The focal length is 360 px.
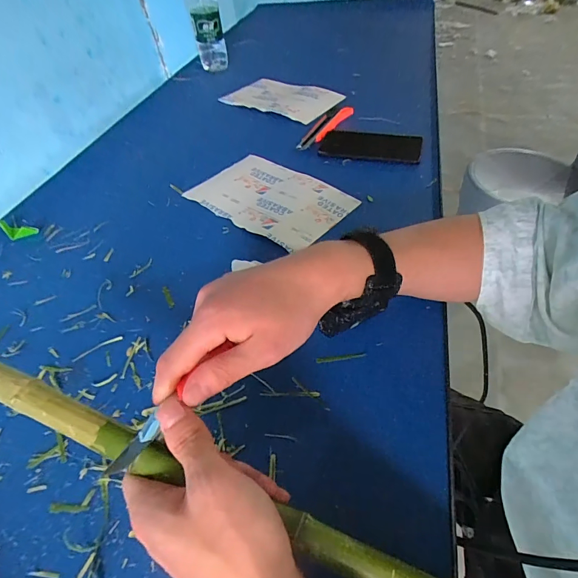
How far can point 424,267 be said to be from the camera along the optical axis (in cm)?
30.9

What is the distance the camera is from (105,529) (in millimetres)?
277

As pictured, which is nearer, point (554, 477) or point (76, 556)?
point (76, 556)

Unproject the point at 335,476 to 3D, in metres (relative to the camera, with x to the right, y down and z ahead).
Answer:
(0.038, 0.148, 0.284)

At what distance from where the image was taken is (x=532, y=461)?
1.260 feet

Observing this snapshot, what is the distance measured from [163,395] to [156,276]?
8.88 inches

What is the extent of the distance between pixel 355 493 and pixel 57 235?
20.04 inches

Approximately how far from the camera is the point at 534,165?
123.0 cm

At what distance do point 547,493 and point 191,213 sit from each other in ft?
1.799

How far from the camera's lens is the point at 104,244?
0.505 metres

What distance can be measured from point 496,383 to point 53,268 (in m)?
1.288

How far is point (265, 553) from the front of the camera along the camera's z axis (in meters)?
0.188

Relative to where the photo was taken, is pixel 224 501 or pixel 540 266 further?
pixel 540 266

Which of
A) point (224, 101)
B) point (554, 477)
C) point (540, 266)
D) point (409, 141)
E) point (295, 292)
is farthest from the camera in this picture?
point (224, 101)

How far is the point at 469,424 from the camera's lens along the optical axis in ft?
1.731

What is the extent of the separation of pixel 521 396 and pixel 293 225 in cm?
115.2

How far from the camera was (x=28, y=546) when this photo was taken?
27.9 cm

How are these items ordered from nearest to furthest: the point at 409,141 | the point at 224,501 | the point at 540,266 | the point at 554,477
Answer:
the point at 224,501
the point at 540,266
the point at 554,477
the point at 409,141

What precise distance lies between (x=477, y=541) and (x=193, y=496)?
37.5cm

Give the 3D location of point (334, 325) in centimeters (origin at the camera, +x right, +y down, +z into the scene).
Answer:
(4.3, 3.4, 33.3)

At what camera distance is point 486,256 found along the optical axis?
316 millimetres

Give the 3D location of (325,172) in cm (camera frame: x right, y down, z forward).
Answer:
(6.0, -18.2, 56.5)

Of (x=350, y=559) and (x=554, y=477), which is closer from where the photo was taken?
(x=350, y=559)
